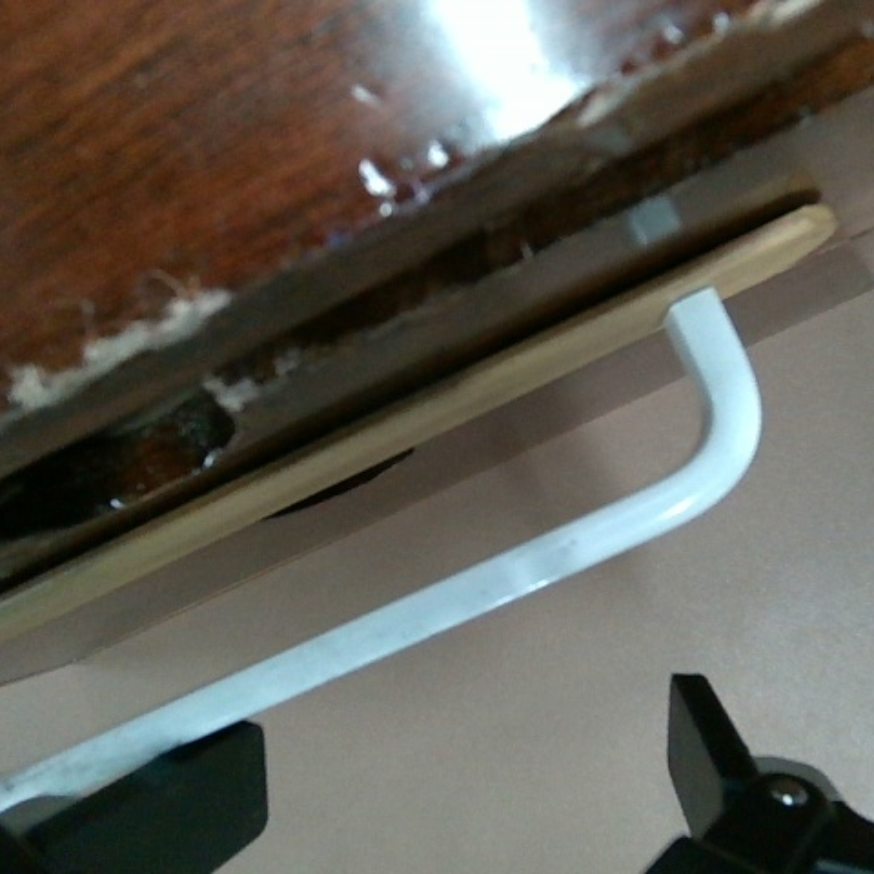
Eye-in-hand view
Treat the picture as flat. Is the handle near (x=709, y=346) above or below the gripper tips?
above
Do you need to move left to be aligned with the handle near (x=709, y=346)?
nope
